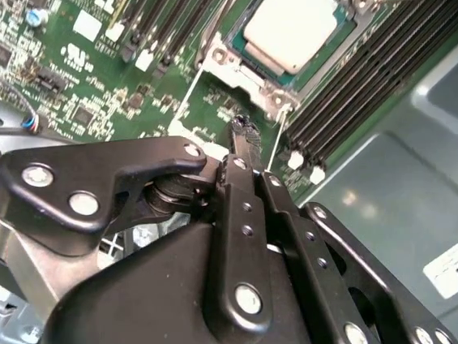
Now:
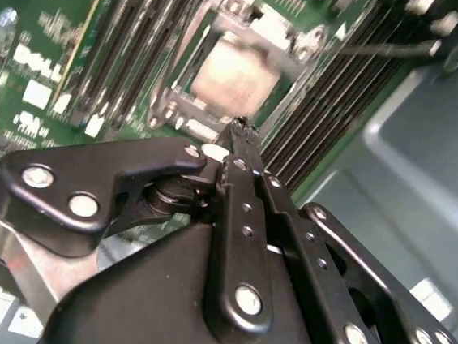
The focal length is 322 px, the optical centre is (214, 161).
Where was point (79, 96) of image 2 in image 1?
[131, 29]
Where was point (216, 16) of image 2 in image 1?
out of view
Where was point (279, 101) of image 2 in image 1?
[330, 53]
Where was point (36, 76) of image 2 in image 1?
[89, 5]
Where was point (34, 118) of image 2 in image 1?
[80, 52]
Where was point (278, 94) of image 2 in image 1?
[331, 46]
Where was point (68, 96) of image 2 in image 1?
[121, 27]
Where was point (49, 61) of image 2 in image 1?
out of view
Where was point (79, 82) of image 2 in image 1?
[132, 14]
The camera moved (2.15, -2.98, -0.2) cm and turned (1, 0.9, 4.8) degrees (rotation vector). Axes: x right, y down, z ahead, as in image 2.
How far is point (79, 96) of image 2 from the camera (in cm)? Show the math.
Match in image 1: (131, 29)
Lens distortion: small
Without the rotation = (131, 29) rotated by (-1, -0.9, -4.8) degrees = (116, 43)
Parallax in y = 43 - 96 = -53 px
Pixels from centre = 43 - 161 = -118 px
Depth = (focal length × move down - pixels from centre × move ahead) / parallax = (322 × (-2.98) - (-118) × (-0.2)) / (-53) = (-959.56 - 23.6) / (-53) = -983.16 / (-53) = 18.6 cm
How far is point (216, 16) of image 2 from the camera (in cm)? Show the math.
Match in image 1: out of view, so can't triangulate
Depth by eye ≈ 17.1 cm
